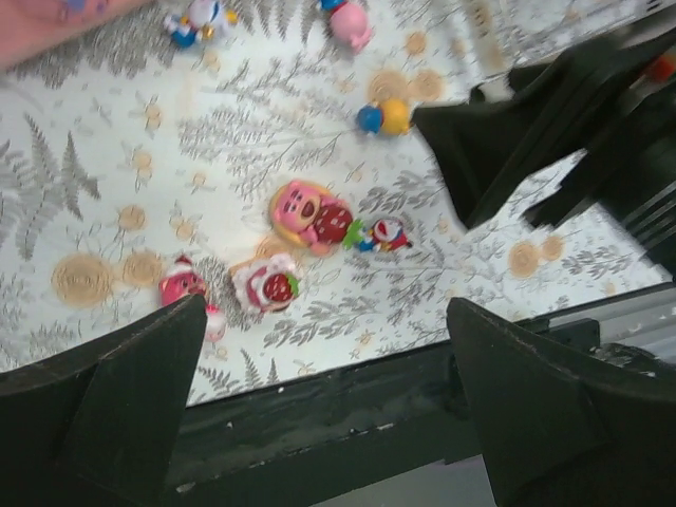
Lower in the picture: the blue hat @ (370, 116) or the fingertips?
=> the fingertips
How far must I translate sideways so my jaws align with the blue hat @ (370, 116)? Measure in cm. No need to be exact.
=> 3 cm right
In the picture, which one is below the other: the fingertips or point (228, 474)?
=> point (228, 474)
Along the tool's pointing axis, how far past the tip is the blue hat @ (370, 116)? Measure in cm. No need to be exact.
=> 22 cm
